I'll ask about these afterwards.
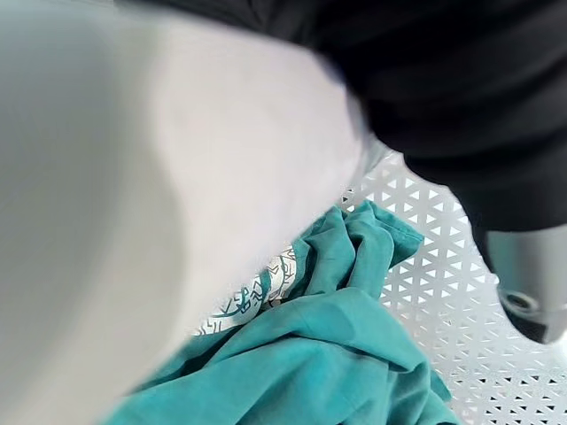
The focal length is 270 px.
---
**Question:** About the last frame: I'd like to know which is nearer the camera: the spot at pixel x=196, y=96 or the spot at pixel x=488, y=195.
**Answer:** spot at pixel x=196, y=96

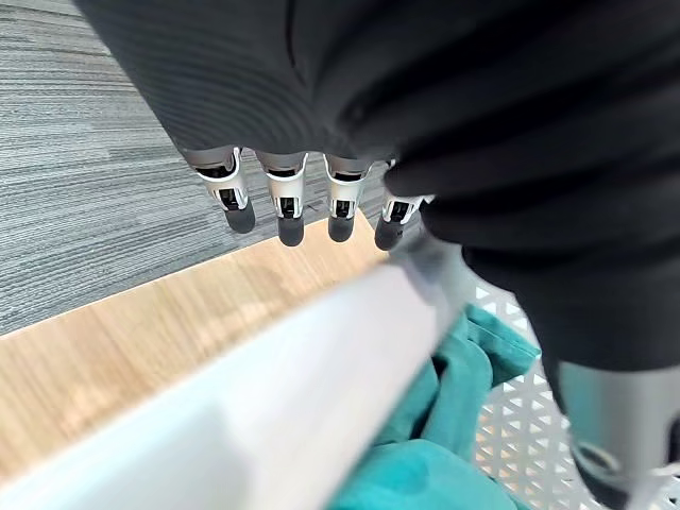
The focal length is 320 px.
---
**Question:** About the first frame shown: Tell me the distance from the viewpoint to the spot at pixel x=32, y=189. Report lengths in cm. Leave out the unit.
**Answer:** 3.7

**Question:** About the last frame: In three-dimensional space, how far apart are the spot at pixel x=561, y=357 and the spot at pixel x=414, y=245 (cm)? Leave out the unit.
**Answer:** 7.5

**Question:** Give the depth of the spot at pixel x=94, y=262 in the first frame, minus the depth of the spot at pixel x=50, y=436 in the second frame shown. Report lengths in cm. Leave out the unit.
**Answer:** -8.2

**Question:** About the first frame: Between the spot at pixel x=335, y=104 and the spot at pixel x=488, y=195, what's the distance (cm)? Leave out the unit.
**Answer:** 4.4

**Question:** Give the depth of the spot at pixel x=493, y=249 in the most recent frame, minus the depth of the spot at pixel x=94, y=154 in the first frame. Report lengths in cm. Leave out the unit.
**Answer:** 2.4

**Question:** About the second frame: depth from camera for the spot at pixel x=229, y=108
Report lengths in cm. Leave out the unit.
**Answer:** 7.3

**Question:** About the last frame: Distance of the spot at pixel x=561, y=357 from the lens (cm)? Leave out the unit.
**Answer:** 6.4

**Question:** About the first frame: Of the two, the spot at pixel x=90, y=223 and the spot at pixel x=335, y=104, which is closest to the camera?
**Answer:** spot at pixel x=90, y=223

